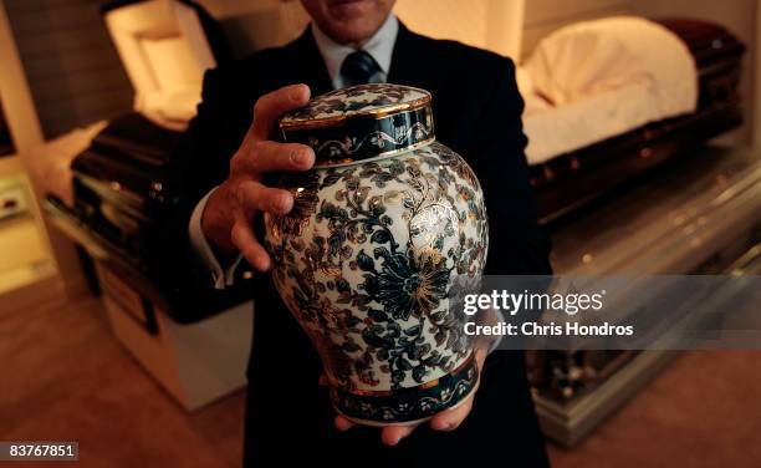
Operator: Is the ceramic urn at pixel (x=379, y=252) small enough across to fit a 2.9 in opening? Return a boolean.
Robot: False
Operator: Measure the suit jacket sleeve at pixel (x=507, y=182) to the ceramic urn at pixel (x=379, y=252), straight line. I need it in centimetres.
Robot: 25.4 cm
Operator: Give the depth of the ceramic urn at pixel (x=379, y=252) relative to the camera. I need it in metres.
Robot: 0.734 m
